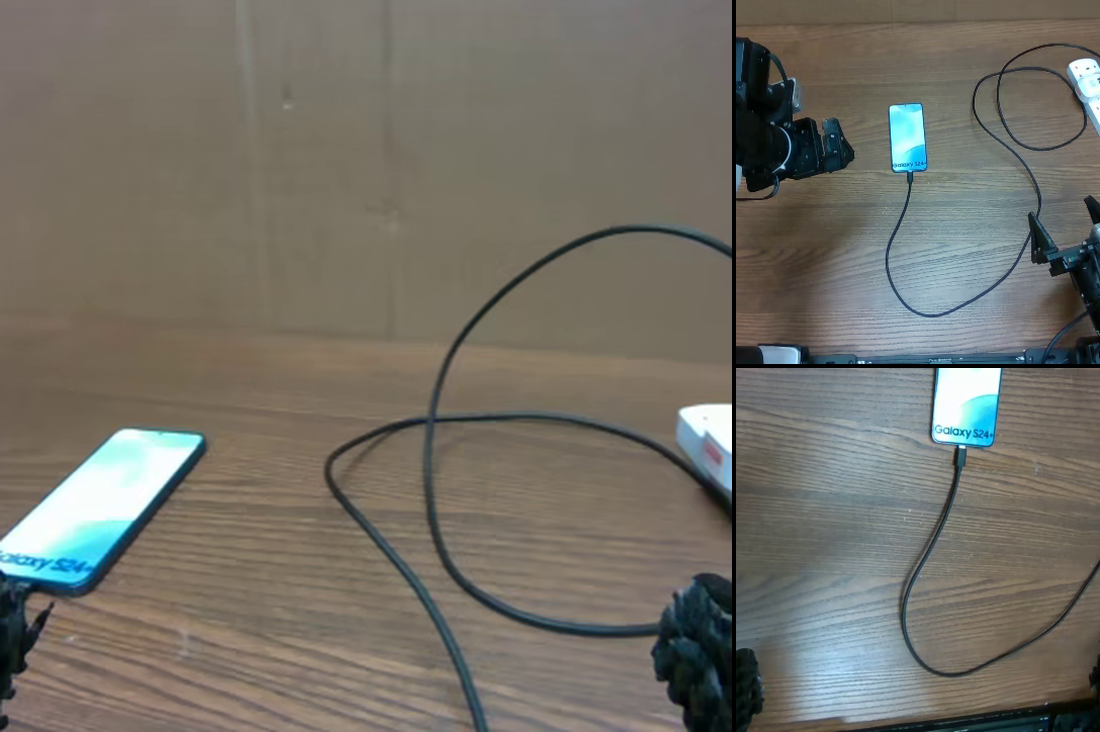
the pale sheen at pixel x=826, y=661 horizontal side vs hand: Left.
